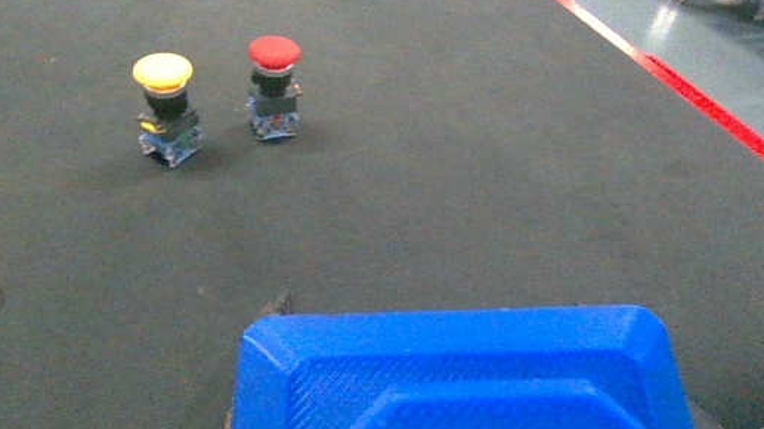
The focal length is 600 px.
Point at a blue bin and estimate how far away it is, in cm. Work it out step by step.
Position in the image: (478, 422)
Opposite edges: (234, 421), (690, 421)
Size in the image = 690 - 234 = 456 px
True size ~ 5.0 cm
Distance from the camera = focal length * true size / size in the image = 600 * 5.0 / 456 = 6.6 cm
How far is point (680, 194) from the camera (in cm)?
51.7
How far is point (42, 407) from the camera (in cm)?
31.2
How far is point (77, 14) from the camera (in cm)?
63.1
